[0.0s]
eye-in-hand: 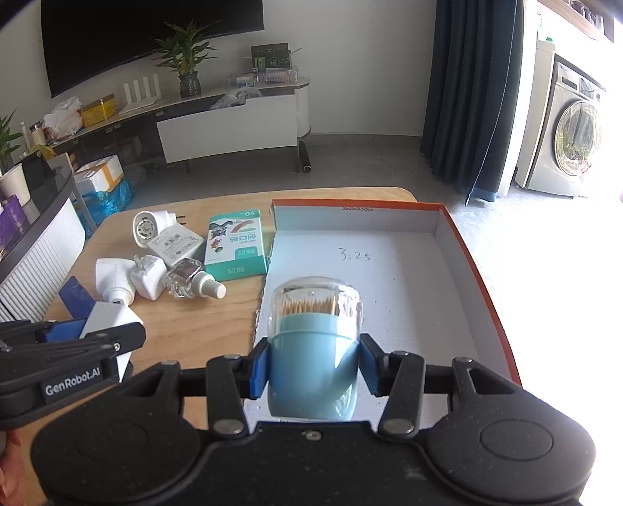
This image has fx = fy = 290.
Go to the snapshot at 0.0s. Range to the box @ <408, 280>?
0.323 meters
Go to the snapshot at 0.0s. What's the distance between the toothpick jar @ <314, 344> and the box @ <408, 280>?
0.237 meters
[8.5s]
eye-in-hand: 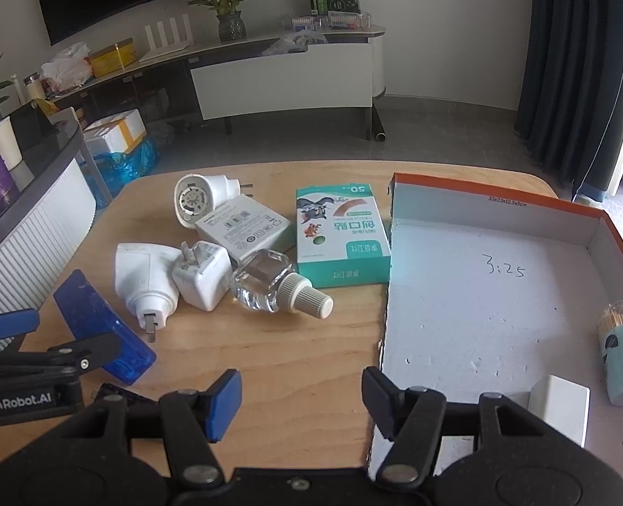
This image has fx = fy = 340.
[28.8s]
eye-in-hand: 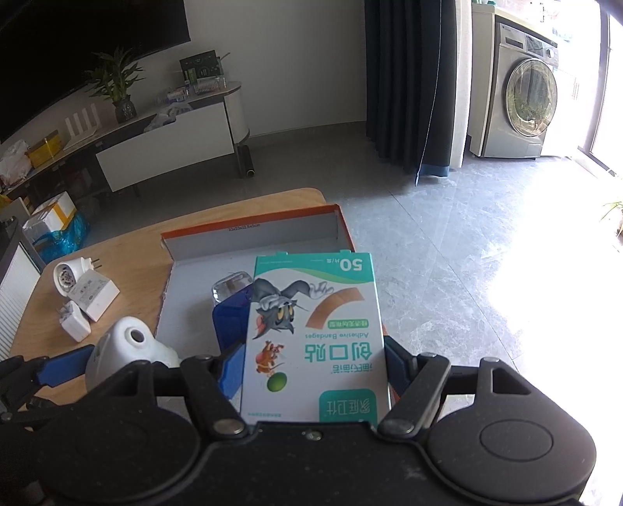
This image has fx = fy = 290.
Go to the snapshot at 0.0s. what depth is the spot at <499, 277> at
0.865 meters
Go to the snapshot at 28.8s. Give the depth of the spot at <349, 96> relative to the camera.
1.471 meters
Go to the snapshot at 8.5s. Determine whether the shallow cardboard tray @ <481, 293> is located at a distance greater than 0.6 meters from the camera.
no
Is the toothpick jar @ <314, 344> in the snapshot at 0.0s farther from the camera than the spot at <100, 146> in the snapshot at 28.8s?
no
